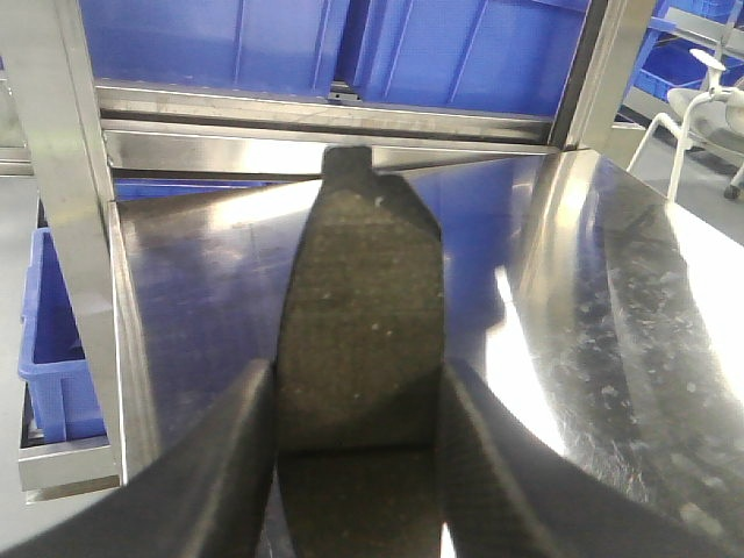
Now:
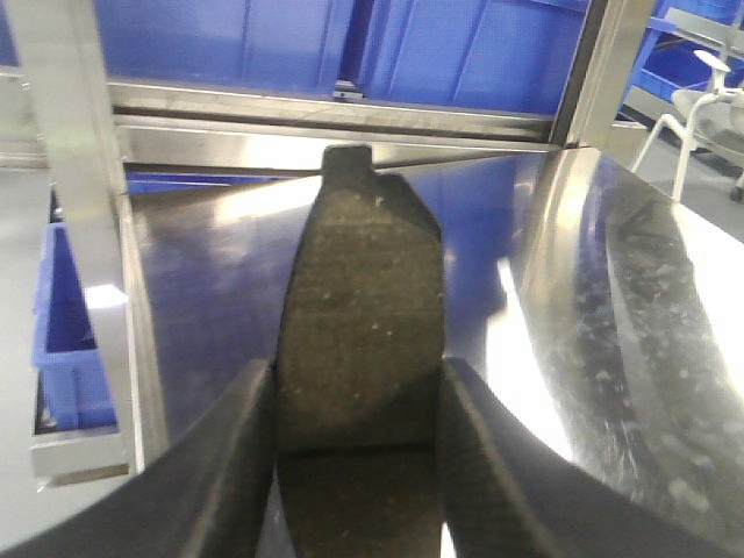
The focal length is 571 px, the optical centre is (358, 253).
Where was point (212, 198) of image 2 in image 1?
[204, 204]
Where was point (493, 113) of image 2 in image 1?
[491, 115]
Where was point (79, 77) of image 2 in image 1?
[65, 80]
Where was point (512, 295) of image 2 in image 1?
[510, 306]
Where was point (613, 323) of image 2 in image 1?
[615, 334]
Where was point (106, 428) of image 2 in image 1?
[96, 439]
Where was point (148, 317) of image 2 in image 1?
[137, 332]
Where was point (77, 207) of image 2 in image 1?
[63, 213]
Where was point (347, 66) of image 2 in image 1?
[342, 67]
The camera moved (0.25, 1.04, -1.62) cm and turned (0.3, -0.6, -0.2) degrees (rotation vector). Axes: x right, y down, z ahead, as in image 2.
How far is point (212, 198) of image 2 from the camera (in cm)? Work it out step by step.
Match in image 1: (204, 204)
Lens distortion: small
Without the rotation = (204, 204) rotated by (-0.3, 0.6, 0.2) degrees = (211, 207)
Shift in y = 207 − 198 = 9 px, too small to triangulate
Estimated depth ≈ 60.3 cm
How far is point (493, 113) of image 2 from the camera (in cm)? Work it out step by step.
Match in image 1: (491, 115)
Lens distortion: small
Without the rotation = (491, 115) rotated by (-0.3, 0.6, 0.2) degrees = (498, 118)
Shift in x = 498 − 493 = 5 px, too small to triangulate
Estimated depth ≈ 77.6 cm
